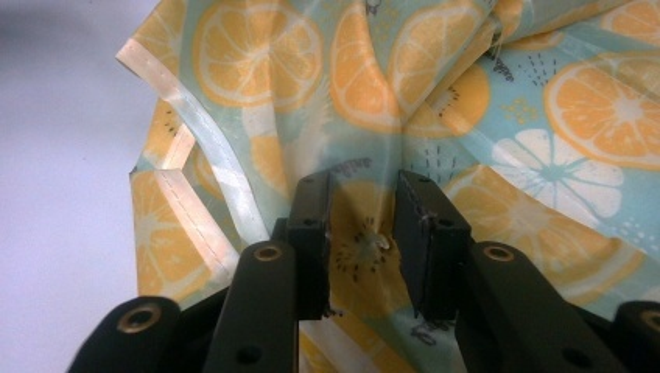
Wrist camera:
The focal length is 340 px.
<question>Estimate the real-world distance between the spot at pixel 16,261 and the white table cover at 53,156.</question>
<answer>4.8 centimetres</answer>
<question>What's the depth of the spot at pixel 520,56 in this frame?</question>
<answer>13.4 centimetres</answer>
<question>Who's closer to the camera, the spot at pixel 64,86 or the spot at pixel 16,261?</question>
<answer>The spot at pixel 16,261</answer>
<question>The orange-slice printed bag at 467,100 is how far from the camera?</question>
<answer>12.6 centimetres</answer>
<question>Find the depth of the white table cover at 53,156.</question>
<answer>14.9 centimetres</answer>
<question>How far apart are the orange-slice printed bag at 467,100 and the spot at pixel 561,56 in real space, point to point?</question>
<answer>4.6 centimetres</answer>
